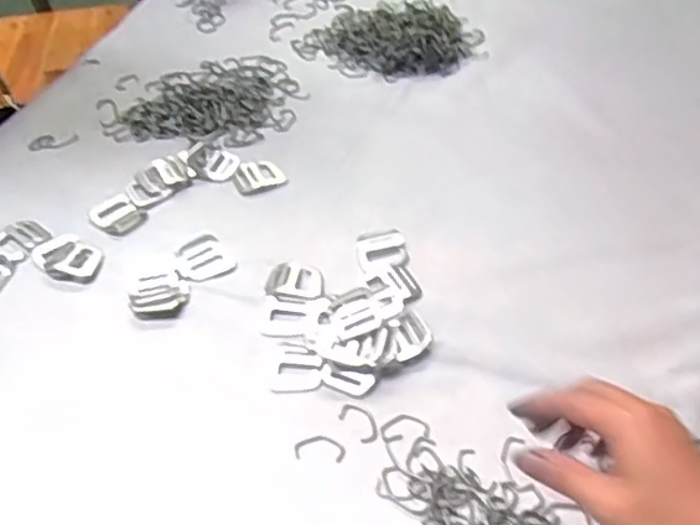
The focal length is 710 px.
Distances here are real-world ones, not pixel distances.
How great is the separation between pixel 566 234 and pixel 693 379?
6.67 inches

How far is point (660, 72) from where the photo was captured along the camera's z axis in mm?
763

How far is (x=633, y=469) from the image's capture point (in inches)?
13.54

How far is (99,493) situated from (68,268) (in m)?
0.221

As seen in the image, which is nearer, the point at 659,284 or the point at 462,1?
the point at 659,284

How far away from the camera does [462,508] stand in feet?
1.467

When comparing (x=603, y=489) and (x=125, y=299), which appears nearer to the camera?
(x=603, y=489)

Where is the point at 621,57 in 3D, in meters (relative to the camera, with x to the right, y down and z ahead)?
(0.304, -0.230, 0.791)

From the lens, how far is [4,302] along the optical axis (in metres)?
0.613

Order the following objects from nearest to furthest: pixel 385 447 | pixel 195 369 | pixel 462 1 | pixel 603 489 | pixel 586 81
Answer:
pixel 603 489, pixel 385 447, pixel 195 369, pixel 586 81, pixel 462 1

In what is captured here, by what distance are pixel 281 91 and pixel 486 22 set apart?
0.892ft

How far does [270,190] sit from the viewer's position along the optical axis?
27.05 inches

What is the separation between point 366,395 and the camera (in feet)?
1.681

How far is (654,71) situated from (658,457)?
0.555m

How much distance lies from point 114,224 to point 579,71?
51.7cm

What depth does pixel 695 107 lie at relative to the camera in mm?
714

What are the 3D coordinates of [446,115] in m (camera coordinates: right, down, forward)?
(0.102, -0.155, 0.748)

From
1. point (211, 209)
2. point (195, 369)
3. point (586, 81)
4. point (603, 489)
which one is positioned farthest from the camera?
point (586, 81)

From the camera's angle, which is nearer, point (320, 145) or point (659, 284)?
point (659, 284)

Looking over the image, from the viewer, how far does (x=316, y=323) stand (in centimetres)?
55.5

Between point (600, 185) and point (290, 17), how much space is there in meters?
0.479

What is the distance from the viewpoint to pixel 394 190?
663 millimetres

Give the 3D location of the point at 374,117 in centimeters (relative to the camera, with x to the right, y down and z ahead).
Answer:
(2.6, -15.4, 75.4)
